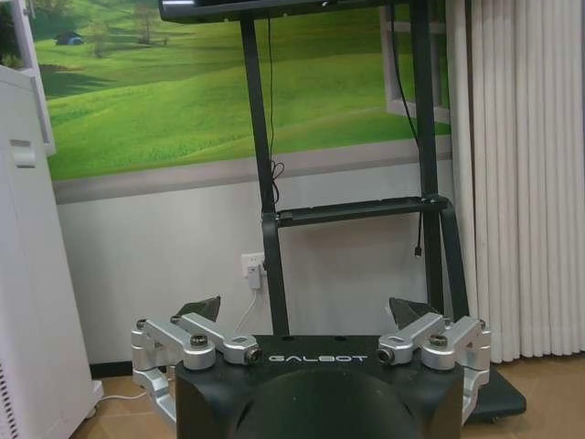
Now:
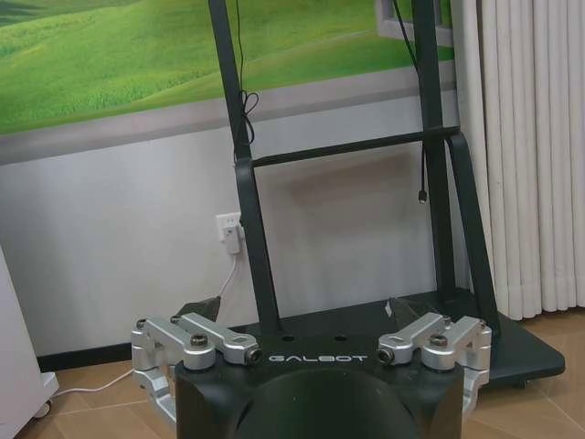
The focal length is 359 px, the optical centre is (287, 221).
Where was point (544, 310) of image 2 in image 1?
[522, 355]
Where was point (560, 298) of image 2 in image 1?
[536, 346]
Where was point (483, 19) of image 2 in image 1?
[473, 110]
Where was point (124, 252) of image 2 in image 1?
[162, 281]
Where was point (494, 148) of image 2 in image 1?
[480, 215]
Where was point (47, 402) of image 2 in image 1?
[95, 406]
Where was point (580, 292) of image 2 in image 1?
[554, 341]
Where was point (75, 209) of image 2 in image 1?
[124, 243]
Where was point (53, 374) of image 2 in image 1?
[100, 382]
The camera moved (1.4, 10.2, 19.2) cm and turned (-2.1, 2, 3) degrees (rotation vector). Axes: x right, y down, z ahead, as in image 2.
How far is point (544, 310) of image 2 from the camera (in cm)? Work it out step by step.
In image 1: (522, 355)
Lens distortion: small
Corrected for the turn = (522, 355) rotated by (2.1, -2, -3) degrees = (508, 326)
Disparity in x = 508 - 544 = -36 px
Pixels from centre = 508 - 287 = 221 px
Depth = (focal length * move right - pixels from centre * move ahead) / disparity = (359 * 1.4 - 221 * 19.2) / (-36) = (502.6 - 4243.2) / (-36) = -3740.6 / (-36) = 103.9 cm
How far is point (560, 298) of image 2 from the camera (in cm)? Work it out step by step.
In image 1: (536, 346)
Lens distortion: small
Corrected for the turn = (536, 346) rotated by (2.1, -2, -3) degrees = (521, 316)
Disparity in x = 521 - 560 = -39 px
Pixels from centre = 521 - 287 = 234 px
Depth = (focal length * move right - pixels from centre * move ahead) / disparity = (359 * 1.4 - 234 * 19.2) / (-39) = (502.6 - 4492.8) / (-39) = -3990.2 / (-39) = 102.3 cm
